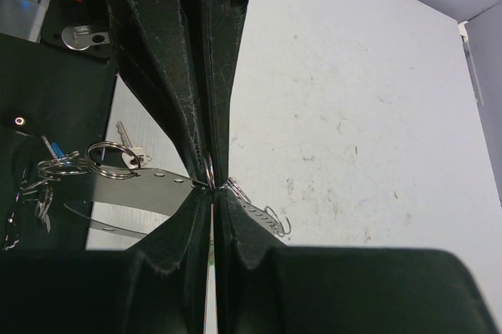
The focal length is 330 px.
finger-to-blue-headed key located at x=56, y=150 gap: 21.6 cm
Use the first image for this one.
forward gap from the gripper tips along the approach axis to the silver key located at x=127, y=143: 14.6 cm
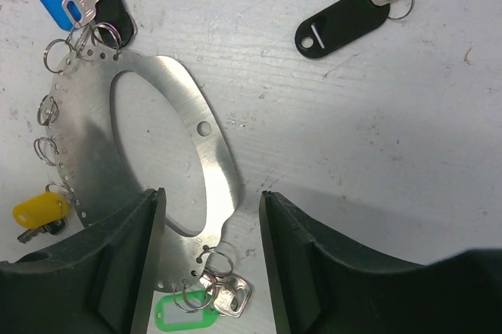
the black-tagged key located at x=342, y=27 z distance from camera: 16.8 cm
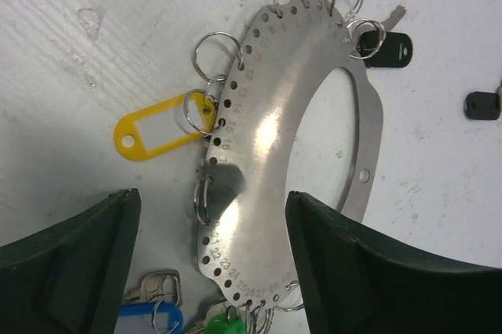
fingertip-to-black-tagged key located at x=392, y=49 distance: 15.5 cm
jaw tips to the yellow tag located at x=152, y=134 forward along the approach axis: 2.4 cm
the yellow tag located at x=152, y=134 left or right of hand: Left
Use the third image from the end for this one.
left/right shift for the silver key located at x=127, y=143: Left by 9.0 cm
